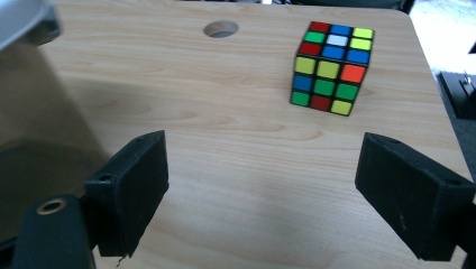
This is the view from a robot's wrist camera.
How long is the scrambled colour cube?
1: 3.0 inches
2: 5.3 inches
1
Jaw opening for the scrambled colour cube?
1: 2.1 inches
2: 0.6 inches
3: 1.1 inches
1
